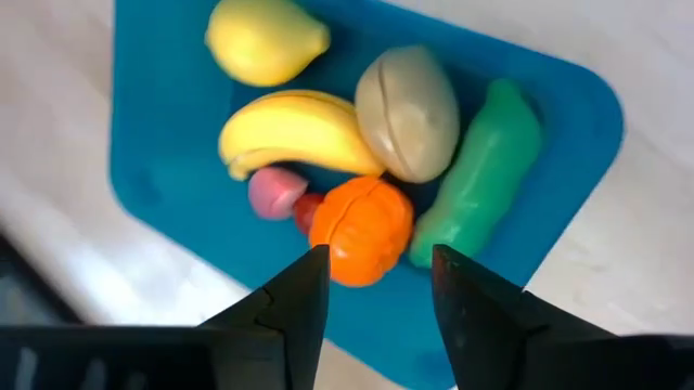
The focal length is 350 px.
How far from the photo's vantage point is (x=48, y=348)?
3.5 centimetres

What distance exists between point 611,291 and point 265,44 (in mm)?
187

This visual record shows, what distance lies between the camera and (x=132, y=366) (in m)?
0.035

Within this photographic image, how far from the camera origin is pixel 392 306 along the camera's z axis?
189 millimetres

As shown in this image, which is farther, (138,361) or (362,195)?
(362,195)

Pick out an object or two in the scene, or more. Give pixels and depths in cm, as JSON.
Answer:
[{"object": "lemon", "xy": [266, 40], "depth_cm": 14.9}]

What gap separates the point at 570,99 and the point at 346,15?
10.8 cm

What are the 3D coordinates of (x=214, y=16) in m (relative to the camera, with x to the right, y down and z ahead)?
(-0.061, -0.081, 0.155)

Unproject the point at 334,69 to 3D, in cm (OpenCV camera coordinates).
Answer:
(-0.8, -6.7, 18.0)

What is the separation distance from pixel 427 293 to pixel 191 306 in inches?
7.99

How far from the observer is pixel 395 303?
189 mm

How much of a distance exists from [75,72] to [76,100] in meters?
0.023

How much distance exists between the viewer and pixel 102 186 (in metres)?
0.300

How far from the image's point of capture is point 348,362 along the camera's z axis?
231 mm

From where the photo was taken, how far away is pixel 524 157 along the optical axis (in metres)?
0.134

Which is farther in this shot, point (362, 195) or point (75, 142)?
point (75, 142)

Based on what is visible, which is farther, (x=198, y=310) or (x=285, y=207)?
(x=198, y=310)

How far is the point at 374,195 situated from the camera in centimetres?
15.2
